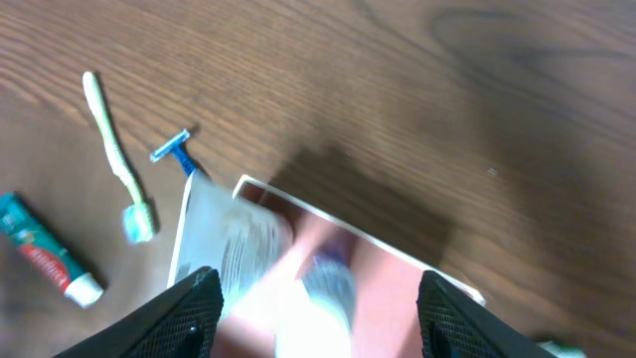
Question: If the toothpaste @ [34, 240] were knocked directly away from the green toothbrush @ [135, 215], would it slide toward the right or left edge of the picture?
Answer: left

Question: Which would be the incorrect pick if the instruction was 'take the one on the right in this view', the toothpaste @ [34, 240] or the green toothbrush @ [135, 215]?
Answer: the toothpaste

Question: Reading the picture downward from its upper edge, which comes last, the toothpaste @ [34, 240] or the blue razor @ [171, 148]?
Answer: the toothpaste

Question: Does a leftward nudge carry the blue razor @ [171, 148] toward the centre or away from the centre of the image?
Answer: away from the centre

